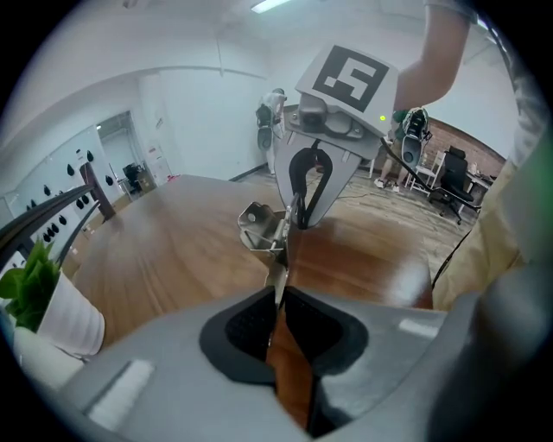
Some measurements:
The spot at pixel 319,230 is how far from the camera? Report lengths in mm. No need to be exact.
196 mm
The spot at pixel 163,167 is how far from the camera? Report lengths in mm. No need to be exact.
1971 mm
The spot at pixel 272,129 is how far from the camera? Report lengths in mm. No need to be exact.
2141 mm
